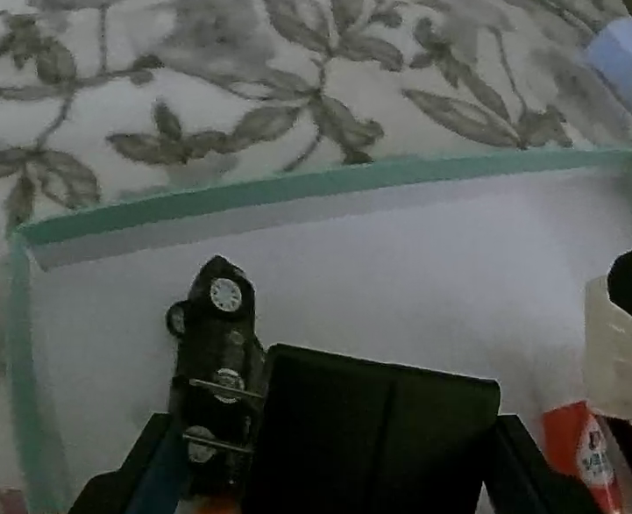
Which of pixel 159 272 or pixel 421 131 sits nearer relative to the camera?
pixel 159 272

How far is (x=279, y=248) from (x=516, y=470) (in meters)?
0.128

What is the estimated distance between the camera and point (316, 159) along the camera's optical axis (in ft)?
0.737

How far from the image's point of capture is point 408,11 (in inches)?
10.62

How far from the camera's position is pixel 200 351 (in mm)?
148

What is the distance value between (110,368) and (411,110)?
0.578 ft

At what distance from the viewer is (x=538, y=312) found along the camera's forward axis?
0.211 m

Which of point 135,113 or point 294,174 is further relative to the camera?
point 135,113

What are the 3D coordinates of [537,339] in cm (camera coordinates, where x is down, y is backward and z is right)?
(3.3, -20.6, 9.1)

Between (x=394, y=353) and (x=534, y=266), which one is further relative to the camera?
(x=534, y=266)

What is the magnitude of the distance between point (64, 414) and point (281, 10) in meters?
0.210

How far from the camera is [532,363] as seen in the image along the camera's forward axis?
20.0 centimetres

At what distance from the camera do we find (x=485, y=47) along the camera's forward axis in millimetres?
280

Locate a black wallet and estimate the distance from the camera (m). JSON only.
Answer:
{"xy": [368, 446], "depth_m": 0.104}

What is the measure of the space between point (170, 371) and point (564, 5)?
0.359 m

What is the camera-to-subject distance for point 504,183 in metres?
0.225

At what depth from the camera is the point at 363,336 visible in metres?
0.191

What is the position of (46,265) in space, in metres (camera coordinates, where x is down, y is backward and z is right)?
(0.002, -0.175, -0.095)
